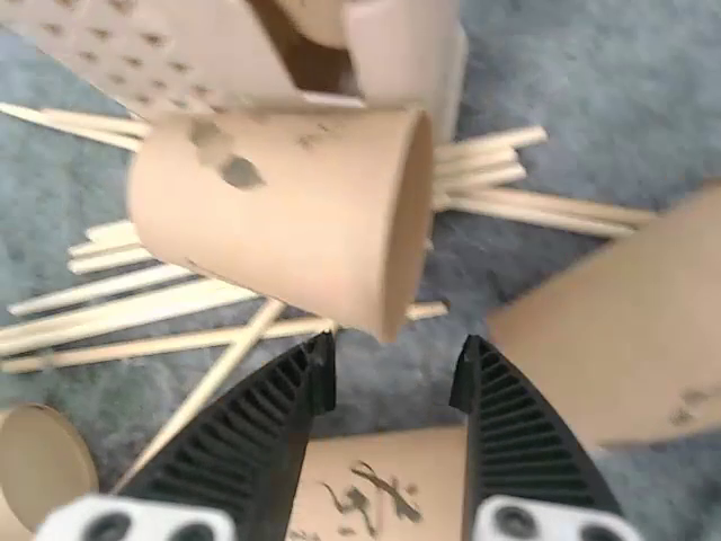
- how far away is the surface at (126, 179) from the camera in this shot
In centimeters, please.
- 22.9cm
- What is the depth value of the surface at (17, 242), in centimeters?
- 23.2cm
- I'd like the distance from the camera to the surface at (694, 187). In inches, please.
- 7.9in
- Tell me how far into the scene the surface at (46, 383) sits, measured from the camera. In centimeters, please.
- 22.0cm
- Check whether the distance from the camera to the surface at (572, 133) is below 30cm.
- yes
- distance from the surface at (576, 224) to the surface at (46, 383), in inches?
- 9.1in
